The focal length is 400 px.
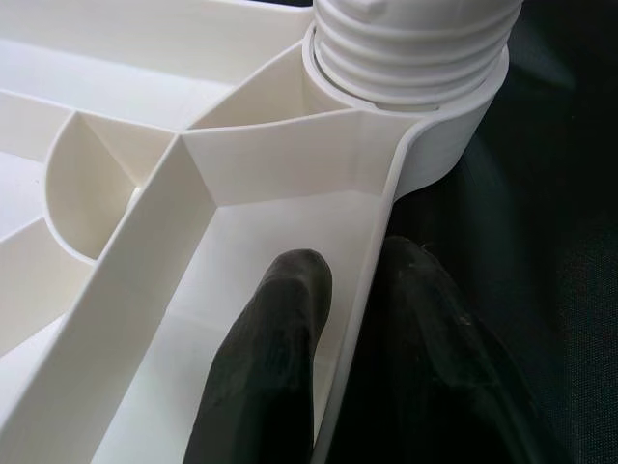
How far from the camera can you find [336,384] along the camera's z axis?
6.6 cm

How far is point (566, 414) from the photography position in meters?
0.09

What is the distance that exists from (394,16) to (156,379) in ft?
0.36

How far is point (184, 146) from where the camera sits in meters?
0.12

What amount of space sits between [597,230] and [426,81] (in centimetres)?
7.0

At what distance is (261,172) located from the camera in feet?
0.39

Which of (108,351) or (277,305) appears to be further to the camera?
(108,351)

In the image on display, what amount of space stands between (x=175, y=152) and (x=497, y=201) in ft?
0.32

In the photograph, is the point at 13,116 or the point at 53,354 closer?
the point at 53,354

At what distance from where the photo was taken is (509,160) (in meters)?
0.13

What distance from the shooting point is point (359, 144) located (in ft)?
0.35

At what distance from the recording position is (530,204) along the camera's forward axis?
119 mm

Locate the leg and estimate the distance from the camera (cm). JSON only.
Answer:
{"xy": [415, 48], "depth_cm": 8.0}

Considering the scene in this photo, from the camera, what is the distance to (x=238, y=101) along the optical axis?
11.6cm

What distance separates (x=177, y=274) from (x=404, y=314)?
8.0 centimetres

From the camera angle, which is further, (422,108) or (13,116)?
(13,116)

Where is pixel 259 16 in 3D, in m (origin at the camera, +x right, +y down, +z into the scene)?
(-0.018, -0.073, 0.133)

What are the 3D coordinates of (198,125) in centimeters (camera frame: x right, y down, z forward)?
(-3.3, -3.1, 11.3)
